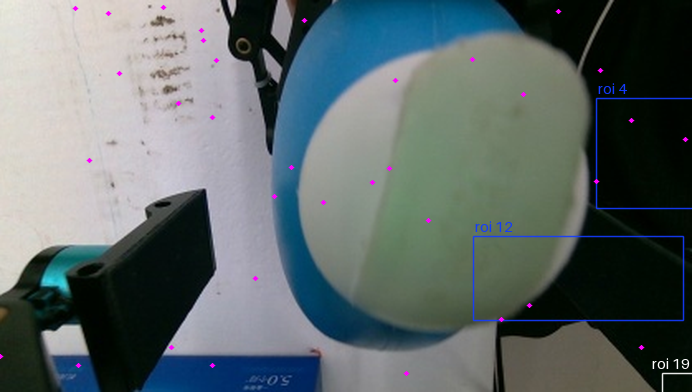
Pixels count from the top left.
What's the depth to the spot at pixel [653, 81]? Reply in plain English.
25.4 cm.
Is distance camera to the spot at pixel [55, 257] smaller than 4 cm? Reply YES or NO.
NO
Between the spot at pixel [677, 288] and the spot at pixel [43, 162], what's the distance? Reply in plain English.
Just about 35.7 cm.
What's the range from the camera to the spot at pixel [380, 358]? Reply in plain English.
That's 29.7 cm.
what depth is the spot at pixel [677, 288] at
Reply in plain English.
Depth: 6.3 cm.
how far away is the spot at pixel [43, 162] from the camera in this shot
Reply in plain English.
It's about 27.0 cm away.
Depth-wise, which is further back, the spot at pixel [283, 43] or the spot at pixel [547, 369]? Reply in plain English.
The spot at pixel [547, 369] is further away.
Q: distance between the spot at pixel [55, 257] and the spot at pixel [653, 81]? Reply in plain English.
~34.6 cm
